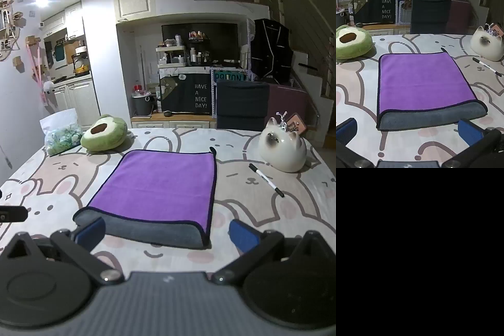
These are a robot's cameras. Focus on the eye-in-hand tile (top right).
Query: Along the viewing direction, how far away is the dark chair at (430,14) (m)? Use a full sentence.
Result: The estimated depth of the dark chair at (430,14) from the camera is 1.295 metres.
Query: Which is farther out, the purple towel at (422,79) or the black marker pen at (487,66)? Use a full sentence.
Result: For the purple towel at (422,79) versus the black marker pen at (487,66), the deeper object is the black marker pen.
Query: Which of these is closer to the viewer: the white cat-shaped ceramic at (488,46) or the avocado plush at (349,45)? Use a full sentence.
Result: Between the white cat-shaped ceramic at (488,46) and the avocado plush at (349,45), the one that comes first in depth is the avocado plush.
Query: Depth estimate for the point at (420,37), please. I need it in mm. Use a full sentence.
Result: The point at (420,37) lies at roughly 735 millimetres from the camera.
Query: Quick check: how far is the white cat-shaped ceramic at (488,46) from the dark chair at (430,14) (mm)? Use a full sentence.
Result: Measured in 3D, the distance from the white cat-shaped ceramic at (488,46) to the dark chair at (430,14) is 845 millimetres.
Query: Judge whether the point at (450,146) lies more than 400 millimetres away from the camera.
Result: no
